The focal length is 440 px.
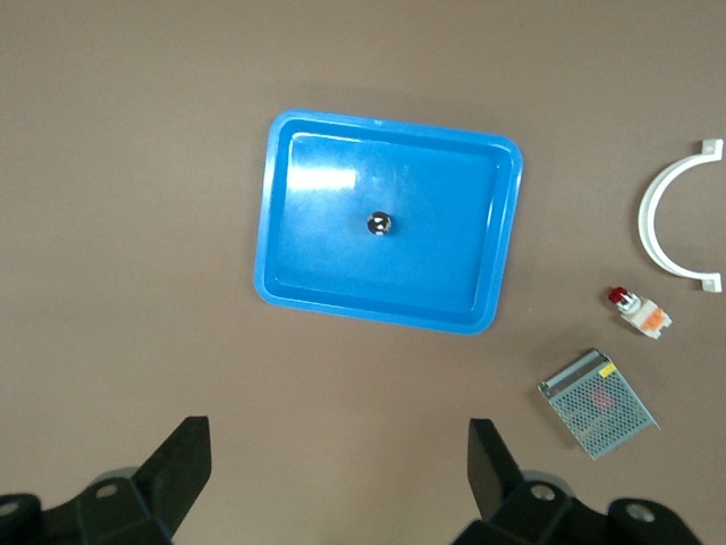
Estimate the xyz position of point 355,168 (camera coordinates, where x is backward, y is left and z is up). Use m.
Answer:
(-0.603, 0.015, 0.149)

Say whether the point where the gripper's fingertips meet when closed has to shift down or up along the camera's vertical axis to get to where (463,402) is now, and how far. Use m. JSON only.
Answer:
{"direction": "down", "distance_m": 0.121}

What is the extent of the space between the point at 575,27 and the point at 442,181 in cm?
25.5

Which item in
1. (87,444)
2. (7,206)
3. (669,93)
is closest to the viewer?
(669,93)

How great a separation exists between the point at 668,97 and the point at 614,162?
0.341ft

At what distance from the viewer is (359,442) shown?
662 millimetres

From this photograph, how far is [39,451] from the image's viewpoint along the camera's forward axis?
0.697 m

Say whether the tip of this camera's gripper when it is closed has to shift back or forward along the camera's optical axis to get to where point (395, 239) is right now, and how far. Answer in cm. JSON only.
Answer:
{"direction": "forward", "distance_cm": 45.0}

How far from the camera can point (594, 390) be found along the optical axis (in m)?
0.591

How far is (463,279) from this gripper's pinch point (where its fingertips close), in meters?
0.478

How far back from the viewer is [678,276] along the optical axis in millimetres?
599

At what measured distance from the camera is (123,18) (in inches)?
23.40

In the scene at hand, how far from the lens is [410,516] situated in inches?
26.57

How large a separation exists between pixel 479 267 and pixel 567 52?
301mm

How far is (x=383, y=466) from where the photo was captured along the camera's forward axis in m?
0.665

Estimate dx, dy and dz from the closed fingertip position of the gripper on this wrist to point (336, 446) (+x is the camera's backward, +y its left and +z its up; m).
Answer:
(-0.501, 0.036, -0.194)

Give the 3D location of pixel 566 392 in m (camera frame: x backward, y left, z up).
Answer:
(-0.594, -0.272, -0.156)

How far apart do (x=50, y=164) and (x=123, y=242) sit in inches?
5.94

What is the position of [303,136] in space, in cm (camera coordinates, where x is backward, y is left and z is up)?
(-60.1, 8.6, 19.2)

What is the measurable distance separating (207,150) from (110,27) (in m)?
0.208

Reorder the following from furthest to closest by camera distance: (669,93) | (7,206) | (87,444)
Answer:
(87,444)
(7,206)
(669,93)

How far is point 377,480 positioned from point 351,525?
0.287 feet

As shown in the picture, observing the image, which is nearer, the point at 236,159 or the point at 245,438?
the point at 236,159

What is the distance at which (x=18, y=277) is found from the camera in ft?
2.156

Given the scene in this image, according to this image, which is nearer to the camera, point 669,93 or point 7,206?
point 669,93

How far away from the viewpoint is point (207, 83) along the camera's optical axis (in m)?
0.600

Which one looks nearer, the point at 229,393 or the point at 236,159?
the point at 236,159
